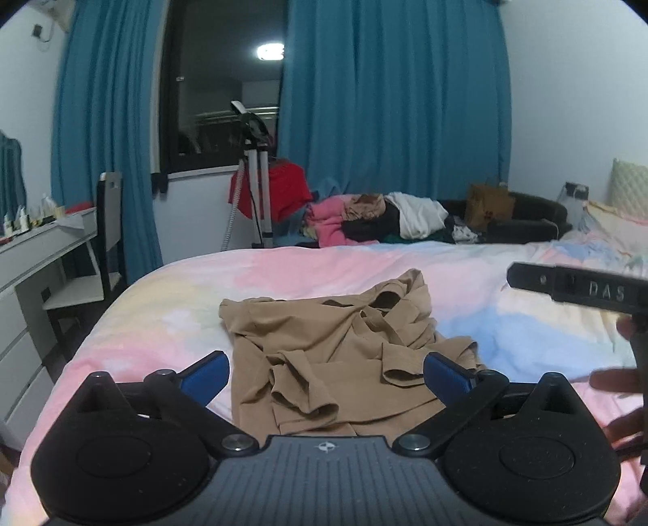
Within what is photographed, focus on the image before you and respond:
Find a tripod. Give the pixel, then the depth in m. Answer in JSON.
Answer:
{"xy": [255, 194], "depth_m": 1.176}

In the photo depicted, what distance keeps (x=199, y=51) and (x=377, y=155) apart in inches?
53.71

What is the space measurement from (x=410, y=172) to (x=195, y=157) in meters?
1.331

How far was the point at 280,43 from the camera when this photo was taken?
1452 millimetres

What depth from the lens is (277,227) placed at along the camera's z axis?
153.9 cm

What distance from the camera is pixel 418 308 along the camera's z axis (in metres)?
0.437

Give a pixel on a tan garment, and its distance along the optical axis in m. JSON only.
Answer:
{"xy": [336, 348], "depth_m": 0.360}

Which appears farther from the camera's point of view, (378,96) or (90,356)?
(378,96)

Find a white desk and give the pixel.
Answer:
(37, 251)

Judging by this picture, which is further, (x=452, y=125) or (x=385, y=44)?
(x=452, y=125)

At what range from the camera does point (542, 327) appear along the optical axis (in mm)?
392

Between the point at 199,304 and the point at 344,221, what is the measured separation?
104.5cm

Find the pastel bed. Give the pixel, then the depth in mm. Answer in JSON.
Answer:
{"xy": [170, 300], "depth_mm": 472}

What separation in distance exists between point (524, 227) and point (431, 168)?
0.729m

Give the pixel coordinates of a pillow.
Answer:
[630,188]

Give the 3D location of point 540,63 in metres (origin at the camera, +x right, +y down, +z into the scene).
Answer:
(1.336, -1.369, 1.161)

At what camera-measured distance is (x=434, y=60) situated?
137.7 centimetres

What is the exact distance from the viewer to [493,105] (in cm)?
155.8

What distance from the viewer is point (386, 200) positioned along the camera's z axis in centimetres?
145.1

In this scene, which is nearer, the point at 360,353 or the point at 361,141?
the point at 360,353

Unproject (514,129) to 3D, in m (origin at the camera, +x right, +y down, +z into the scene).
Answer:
(1.269, -1.034, 1.584)

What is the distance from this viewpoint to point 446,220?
1.386 meters
